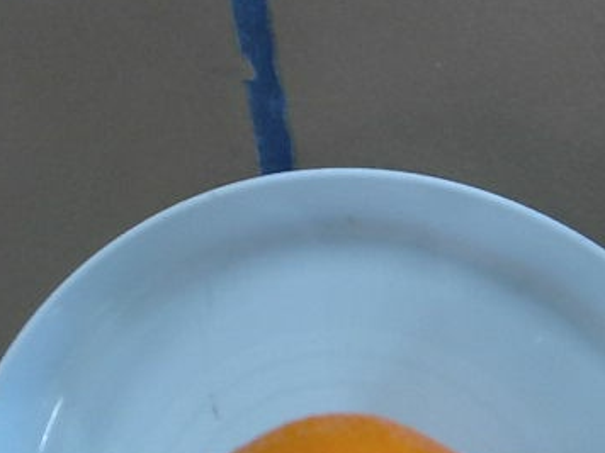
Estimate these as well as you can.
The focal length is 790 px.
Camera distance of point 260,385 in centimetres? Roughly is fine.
About 19 cm.
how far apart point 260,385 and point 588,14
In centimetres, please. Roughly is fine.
About 12 cm.
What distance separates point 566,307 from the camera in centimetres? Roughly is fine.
About 18 cm.
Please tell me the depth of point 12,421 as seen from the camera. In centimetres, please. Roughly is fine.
About 20 cm.
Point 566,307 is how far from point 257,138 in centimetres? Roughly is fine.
About 9 cm.
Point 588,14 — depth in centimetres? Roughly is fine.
About 19 cm.
